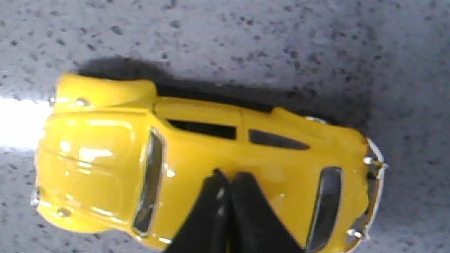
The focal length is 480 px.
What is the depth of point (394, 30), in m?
0.165
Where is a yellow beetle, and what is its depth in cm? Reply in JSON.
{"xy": [126, 153], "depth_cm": 12.9}
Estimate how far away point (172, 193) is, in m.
0.125
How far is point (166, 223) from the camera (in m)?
0.126
